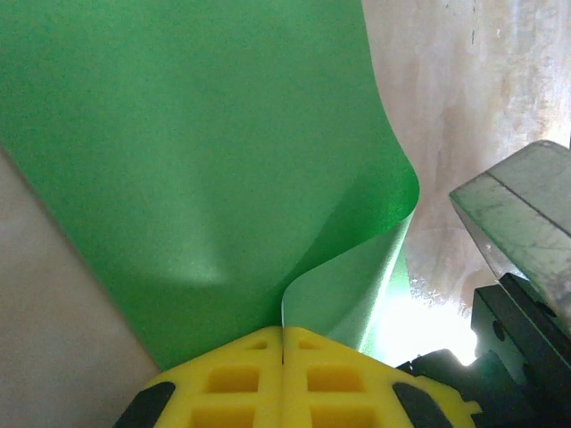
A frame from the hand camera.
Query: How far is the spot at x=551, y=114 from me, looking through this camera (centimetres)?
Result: 32.7 centimetres
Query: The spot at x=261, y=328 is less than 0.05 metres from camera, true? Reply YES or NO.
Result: NO
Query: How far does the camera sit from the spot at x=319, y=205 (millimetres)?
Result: 101 millimetres
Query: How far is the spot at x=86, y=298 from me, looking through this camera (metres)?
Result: 0.061 metres
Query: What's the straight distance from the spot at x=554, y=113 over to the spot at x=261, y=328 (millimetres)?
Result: 389 millimetres
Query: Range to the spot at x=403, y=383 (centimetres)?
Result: 6.4 centimetres
